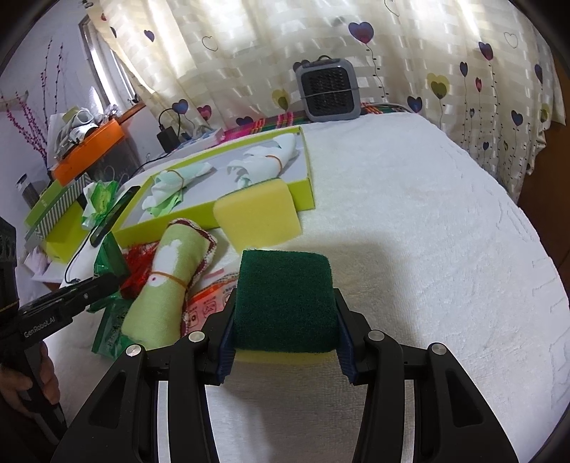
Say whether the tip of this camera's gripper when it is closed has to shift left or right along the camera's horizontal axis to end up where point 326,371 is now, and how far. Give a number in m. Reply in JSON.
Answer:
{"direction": "right", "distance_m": 0.023}

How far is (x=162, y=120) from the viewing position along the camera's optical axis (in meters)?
0.486

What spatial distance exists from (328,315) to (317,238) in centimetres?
9.5

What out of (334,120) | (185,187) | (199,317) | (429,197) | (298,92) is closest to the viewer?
(199,317)

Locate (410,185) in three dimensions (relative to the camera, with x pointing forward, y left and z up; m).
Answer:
(0.193, -0.130, 0.054)

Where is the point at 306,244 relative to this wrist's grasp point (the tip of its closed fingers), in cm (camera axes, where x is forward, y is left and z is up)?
(4.8, -1.8, 3.2)

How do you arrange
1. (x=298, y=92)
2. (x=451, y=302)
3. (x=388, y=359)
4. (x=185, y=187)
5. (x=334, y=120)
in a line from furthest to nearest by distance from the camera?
(x=298, y=92)
(x=334, y=120)
(x=185, y=187)
(x=451, y=302)
(x=388, y=359)

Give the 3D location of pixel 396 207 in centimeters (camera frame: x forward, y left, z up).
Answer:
(17.8, -10.2, 2.8)

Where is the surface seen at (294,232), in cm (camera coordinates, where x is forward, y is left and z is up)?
(17.9, -0.9, 0.6)

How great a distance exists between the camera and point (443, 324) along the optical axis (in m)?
0.101

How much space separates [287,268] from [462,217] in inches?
6.62

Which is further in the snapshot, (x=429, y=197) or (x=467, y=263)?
(x=429, y=197)

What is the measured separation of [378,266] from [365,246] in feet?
0.068

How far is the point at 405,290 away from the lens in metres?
0.126

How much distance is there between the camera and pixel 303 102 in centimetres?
37.9

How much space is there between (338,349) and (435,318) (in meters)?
0.074

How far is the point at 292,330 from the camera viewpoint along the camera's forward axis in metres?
0.086

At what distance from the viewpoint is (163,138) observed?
1.595 ft

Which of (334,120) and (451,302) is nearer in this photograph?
(451,302)

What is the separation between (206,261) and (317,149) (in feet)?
0.720

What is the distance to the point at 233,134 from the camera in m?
0.513

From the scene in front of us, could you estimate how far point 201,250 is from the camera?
0.170 meters

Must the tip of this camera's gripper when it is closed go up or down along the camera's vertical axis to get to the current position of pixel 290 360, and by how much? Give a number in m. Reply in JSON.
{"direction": "down", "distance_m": 0.022}

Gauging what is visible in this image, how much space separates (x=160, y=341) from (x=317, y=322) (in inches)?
3.96

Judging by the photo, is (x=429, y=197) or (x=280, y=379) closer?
(x=280, y=379)

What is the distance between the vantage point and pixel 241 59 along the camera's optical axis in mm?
402

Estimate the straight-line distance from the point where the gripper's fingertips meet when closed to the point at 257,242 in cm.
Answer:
6.5
